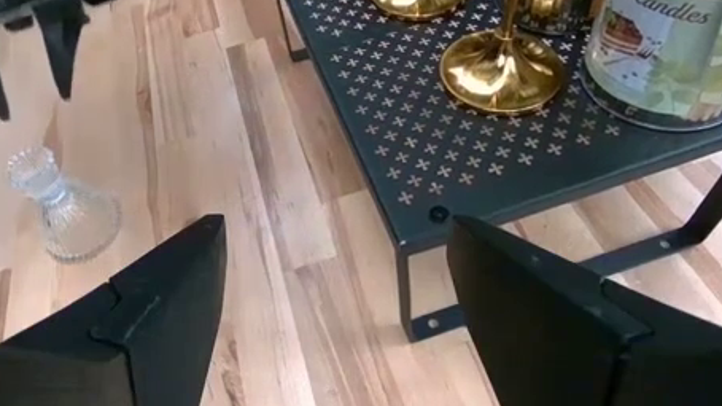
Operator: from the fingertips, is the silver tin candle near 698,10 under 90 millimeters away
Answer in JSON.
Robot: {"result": false}
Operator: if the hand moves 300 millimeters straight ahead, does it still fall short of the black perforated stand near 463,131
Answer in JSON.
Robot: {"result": false}
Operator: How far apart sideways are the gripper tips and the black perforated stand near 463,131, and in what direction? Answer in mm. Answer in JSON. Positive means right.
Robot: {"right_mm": 77}
